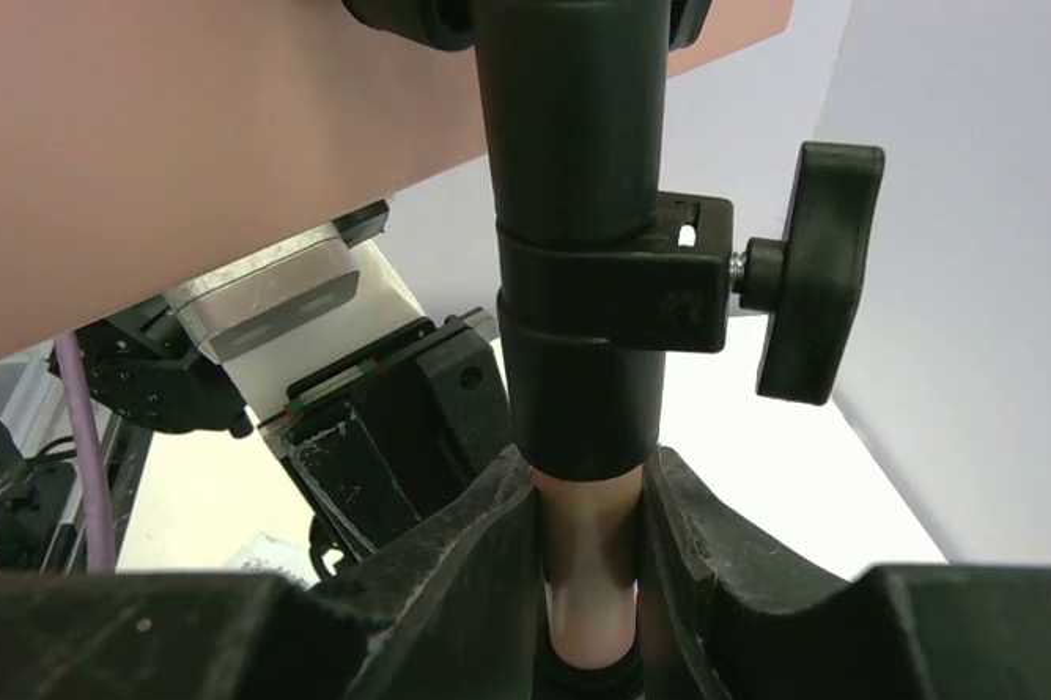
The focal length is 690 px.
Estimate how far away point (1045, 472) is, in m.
0.53
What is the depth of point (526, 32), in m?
0.07
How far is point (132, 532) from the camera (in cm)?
55.4
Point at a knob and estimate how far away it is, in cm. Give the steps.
Pixel: (798, 279)
Edges: (777, 397), (821, 144)
Span in the image = √((821 - 777)² + (397 - 144)²) = 257 px
Real span ≈ 3.6 cm
Distance = focal length × real span / span in the image = 690 × 3.6 / 257 = 9.7 cm
